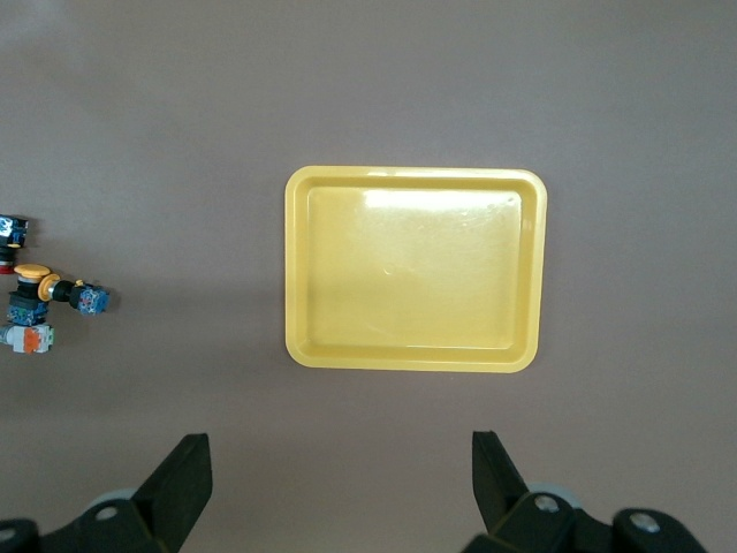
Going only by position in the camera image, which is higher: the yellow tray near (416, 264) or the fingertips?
The yellow tray near (416, 264)
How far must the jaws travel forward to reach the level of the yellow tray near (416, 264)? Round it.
44 cm
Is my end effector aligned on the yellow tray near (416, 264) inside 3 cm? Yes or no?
No
